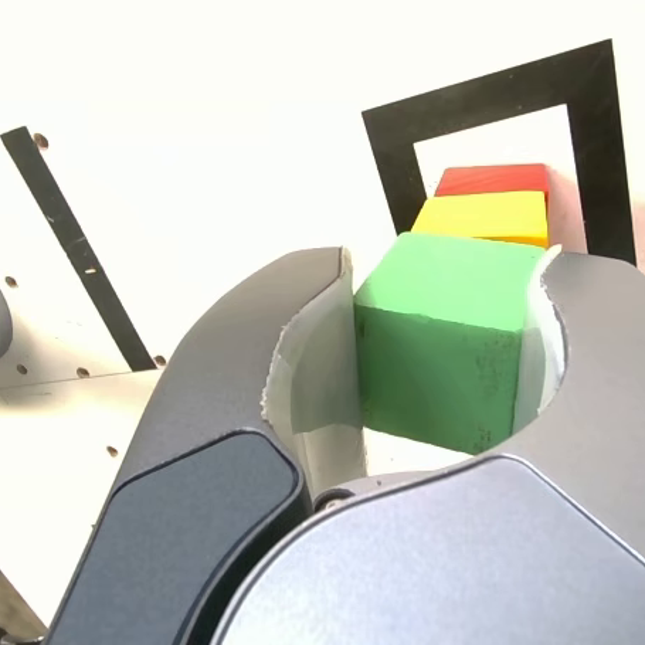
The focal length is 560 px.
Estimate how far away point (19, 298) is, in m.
0.340
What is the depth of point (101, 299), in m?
0.323
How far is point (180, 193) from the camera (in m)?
0.275
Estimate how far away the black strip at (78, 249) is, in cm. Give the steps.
True size ≈ 14.9 cm
Endpoints: (12, 131), (144, 368)
Size in the image = sqrt((144 - 12)^2 + (368 - 131)^2) = 271 px
Distance from the camera = focal length * true size / size in the image = 560 * 14.9 / 271 = 30.8 cm
